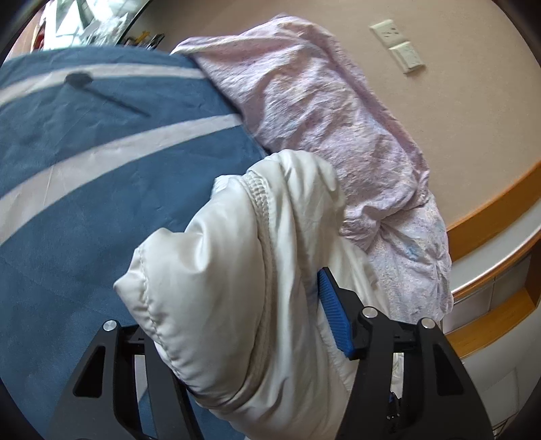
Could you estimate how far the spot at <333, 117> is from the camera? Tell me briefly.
Maybe 37.4 cm.
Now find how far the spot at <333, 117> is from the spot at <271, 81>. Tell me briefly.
I'd say 14.5 cm.
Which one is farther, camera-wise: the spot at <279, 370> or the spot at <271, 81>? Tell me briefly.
The spot at <271, 81> is further away.
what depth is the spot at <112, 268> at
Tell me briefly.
The camera is 10.9 cm from the spot at <112, 268>.
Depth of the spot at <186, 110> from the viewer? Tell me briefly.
Looks like 25.3 cm.
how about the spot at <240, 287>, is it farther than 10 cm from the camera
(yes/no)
no
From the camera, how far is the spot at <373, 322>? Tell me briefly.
6.7 cm, roughly.
